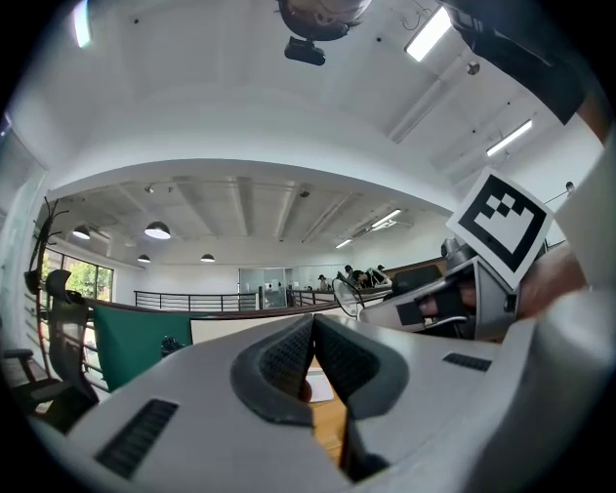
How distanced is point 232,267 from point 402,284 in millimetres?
6010

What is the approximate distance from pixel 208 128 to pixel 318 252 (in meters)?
5.521

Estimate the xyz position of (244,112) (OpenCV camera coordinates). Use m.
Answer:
(-0.715, -1.494, 1.240)

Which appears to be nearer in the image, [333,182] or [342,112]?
[333,182]

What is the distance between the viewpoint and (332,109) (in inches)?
69.14

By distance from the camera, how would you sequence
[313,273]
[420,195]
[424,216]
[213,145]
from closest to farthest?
[213,145] < [420,195] < [424,216] < [313,273]

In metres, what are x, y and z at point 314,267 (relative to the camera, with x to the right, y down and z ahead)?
(0.278, 0.841, 6.012)

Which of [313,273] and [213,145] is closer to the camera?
[213,145]

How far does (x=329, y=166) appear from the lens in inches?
51.97

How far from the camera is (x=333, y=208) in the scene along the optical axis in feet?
14.079

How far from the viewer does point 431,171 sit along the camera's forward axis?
231.9 centimetres

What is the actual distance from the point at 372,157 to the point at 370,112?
1001 mm

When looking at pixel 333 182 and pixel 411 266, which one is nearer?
pixel 333 182

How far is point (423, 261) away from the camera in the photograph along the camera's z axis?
4.042 metres

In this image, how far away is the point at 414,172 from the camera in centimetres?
197.4

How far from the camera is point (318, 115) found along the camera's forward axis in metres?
1.591

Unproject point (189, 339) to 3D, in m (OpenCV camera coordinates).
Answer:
(-0.638, 0.503, 0.601)

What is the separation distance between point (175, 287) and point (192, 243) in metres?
1.928

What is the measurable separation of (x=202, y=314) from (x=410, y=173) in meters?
2.939

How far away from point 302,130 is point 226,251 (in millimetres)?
5250

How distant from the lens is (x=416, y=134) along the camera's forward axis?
1.912 m

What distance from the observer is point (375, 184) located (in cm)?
147.7

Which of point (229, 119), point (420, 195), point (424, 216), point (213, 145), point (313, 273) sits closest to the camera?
point (213, 145)
